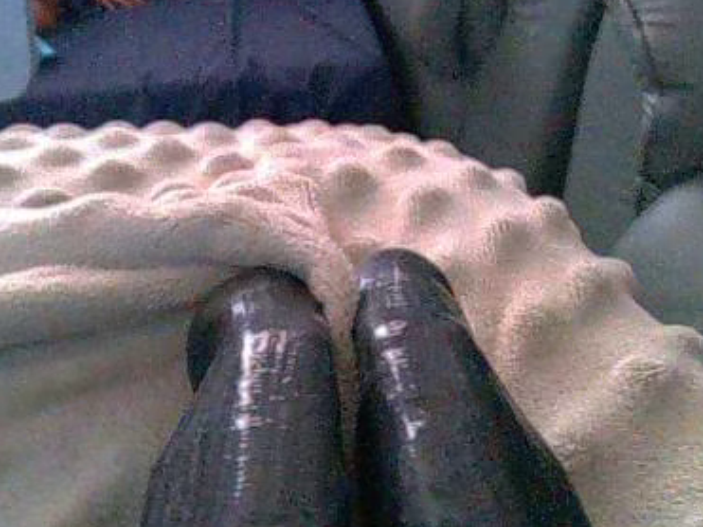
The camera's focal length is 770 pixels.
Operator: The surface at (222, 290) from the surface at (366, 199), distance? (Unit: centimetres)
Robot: Around 6.3 centimeters.
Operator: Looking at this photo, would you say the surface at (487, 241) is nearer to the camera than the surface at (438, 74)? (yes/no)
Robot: Yes
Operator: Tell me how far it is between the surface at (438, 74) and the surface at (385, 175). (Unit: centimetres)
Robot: roughly 96.1 centimeters
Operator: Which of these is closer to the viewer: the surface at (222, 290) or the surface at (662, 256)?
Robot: It looks like the surface at (222, 290) is nearer.
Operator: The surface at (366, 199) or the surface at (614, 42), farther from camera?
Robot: The surface at (614, 42) is deeper.
